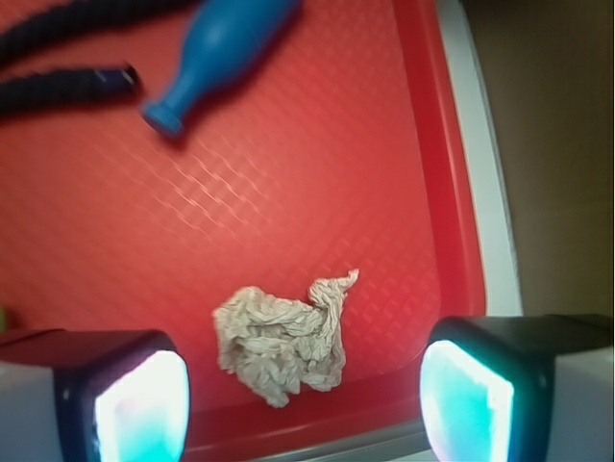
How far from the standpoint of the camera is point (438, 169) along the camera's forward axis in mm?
172

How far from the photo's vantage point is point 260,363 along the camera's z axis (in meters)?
0.122

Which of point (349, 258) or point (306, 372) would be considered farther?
point (349, 258)

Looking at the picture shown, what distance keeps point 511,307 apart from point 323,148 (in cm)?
15.1

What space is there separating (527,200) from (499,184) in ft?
0.066

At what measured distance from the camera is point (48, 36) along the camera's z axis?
14.1 centimetres

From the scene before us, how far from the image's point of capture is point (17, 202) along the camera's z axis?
0.135 meters

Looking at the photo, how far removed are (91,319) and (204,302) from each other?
50 millimetres

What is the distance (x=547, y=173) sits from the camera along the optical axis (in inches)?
6.54

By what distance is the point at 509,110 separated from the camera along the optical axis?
0.600ft

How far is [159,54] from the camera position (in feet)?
0.510

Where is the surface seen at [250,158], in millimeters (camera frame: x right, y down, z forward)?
(-21, -39, 160)

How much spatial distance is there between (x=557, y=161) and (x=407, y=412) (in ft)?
0.503

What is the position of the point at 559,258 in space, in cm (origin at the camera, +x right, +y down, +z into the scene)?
(14.8, 1.3, 16.4)

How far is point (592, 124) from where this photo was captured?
137mm

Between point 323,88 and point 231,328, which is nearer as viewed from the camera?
point 231,328

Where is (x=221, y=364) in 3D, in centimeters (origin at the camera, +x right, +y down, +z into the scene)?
(-2.9, 5.3, 13.1)

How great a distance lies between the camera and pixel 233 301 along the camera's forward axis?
131 millimetres

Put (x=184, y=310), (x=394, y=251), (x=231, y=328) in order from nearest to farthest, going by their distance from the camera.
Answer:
(x=231, y=328) < (x=184, y=310) < (x=394, y=251)

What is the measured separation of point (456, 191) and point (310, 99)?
0.092 m

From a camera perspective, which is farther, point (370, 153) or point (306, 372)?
point (370, 153)

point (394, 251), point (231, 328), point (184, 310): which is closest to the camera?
point (231, 328)

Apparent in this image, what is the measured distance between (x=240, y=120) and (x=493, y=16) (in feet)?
0.563
